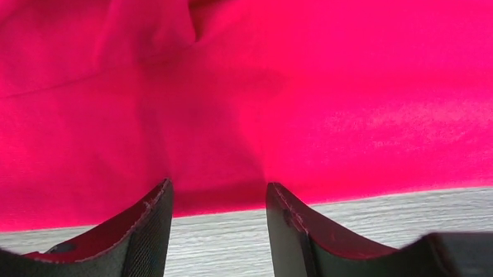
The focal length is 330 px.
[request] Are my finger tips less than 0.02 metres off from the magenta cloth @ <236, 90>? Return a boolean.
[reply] false
